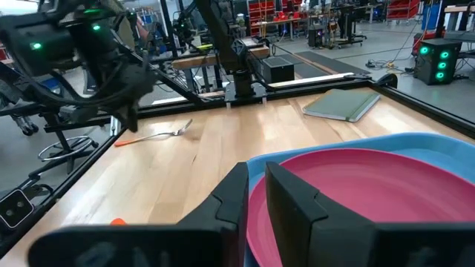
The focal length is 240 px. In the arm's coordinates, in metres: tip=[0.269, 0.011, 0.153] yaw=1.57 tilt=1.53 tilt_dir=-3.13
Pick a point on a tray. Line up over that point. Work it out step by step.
Tray: pixel (446, 152)
Spot straight below the gripper: below the picture
Offset right in the picture ~ 0.295 m
Offset up in the picture ~ 0.239 m
Picture right, in the arm's axes = (cos(yaw), sin(yaw)) = (cos(1.57), sin(1.57)) = (0.001, 1.000)
Picture up, in the arm's axes = (-sin(yaw), cos(yaw)) = (-1.000, 0.001)
Move = offset right * picture right + offset up * picture up = 0.295 * (0.001, 1.000) + 0.239 * (-1.000, 0.001) = (-0.239, 0.295) m
Target = tip + move = (0.269, 0.011) + (-0.239, 0.295) = (0.030, 0.306) m
Distance to move = sqrt((-0.239)**2 + 0.295**2) = 0.380 m
Lined up before moving (within 0.02 m)? 0.380 >= 0.02, so no
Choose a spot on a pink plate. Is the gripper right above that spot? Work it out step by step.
Pink plate: pixel (396, 189)
Spot straight below the gripper: below the picture
Offset right in the picture ~ 0.176 m
Offset up in the picture ~ 0.167 m
Picture right, in the arm's axes = (cos(yaw), sin(yaw)) = (cos(1.57), sin(1.57)) = (0.001, 1.000)
Picture up, in the arm's axes = (-sin(yaw), cos(yaw)) = (-1.000, 0.001)
Move = offset right * picture right + offset up * picture up = 0.176 * (0.001, 1.000) + 0.167 * (-1.000, 0.001) = (-0.167, 0.176) m
Target = tip + move = (0.269, 0.011) + (-0.167, 0.176) = (0.102, 0.187) m
Distance to move = sqrt((-0.167)**2 + 0.176**2) = 0.243 m
Lined up (within 0.02 m)? 0.243 >= 0.02, so no
